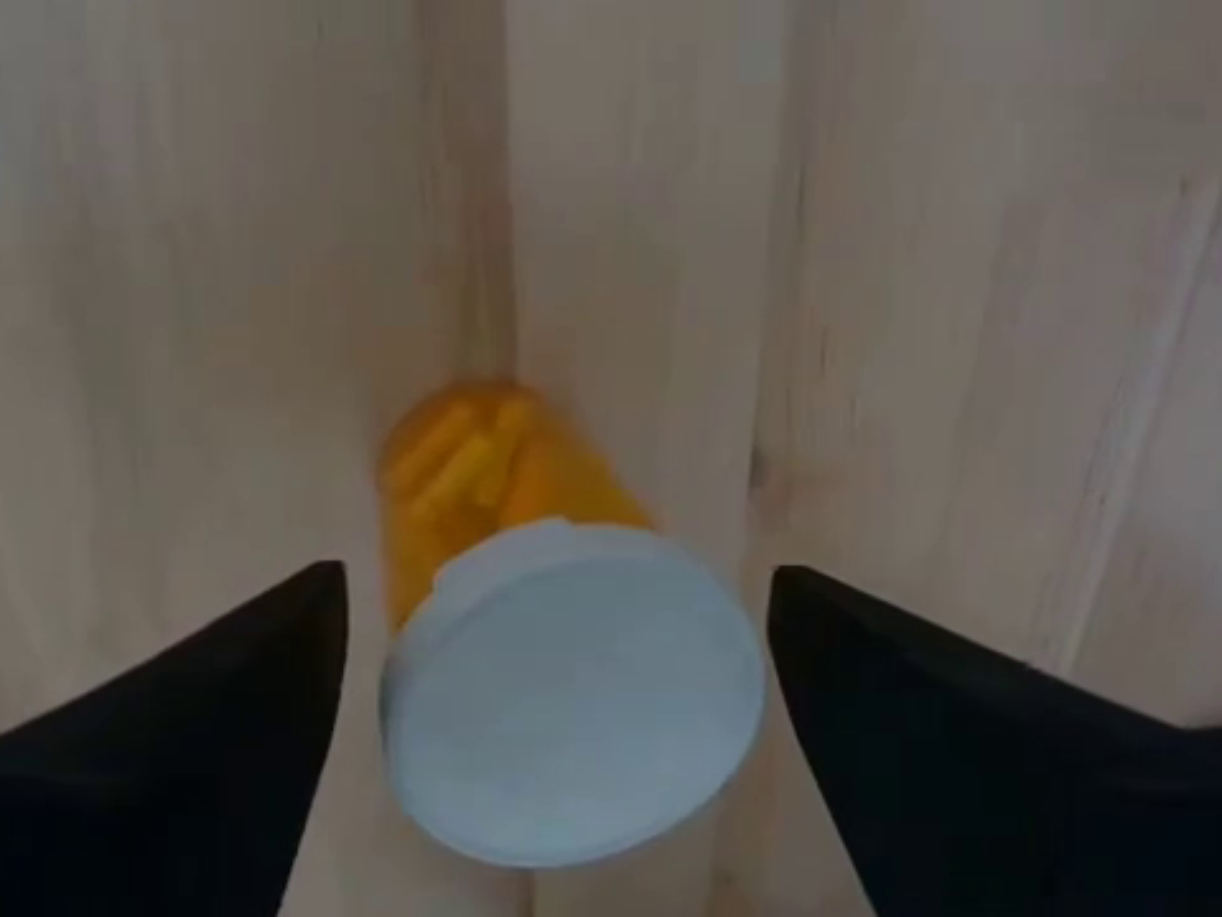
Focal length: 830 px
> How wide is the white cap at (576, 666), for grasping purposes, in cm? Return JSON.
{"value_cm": 4.4}
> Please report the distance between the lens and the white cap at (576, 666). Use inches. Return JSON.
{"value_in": 3.6}
